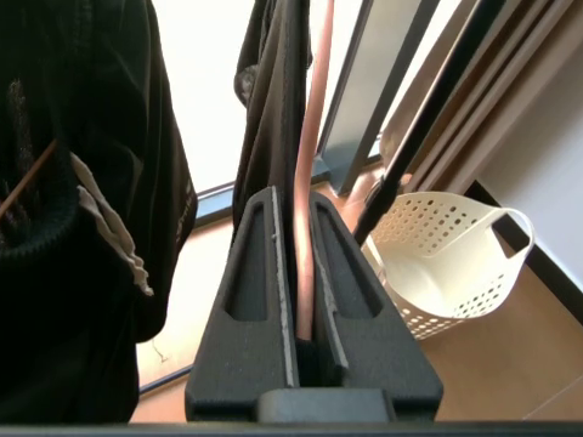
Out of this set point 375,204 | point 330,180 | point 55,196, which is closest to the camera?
point 55,196

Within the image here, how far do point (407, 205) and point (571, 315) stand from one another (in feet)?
2.315

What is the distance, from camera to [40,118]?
0.774ft

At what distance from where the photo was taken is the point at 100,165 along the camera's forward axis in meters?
0.260

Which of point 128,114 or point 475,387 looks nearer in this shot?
point 128,114

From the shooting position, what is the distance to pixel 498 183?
1.470 m

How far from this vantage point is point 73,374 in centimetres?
24.4

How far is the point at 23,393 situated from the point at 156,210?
0.202 m

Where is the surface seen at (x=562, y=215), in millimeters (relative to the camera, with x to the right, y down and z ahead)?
(847, -9, 1301)

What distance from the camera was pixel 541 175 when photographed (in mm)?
1323

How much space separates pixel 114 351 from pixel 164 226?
13.6 cm

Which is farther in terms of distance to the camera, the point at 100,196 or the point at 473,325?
the point at 473,325

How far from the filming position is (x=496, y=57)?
1087 millimetres

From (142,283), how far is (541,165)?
136.2 centimetres

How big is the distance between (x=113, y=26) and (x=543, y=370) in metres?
1.471

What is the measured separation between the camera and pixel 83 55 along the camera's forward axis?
23.5cm

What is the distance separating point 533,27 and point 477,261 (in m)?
0.626

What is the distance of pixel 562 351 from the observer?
1.309 m

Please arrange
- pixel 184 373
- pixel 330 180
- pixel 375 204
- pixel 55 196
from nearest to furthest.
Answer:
pixel 55 196, pixel 375 204, pixel 184 373, pixel 330 180

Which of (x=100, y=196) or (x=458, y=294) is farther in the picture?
(x=458, y=294)

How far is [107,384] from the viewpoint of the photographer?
30.0 centimetres

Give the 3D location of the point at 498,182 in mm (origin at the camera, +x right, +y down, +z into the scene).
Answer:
(735, -128, 1469)

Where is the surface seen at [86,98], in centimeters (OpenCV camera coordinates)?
(-13.2, -7.7, 24.5)
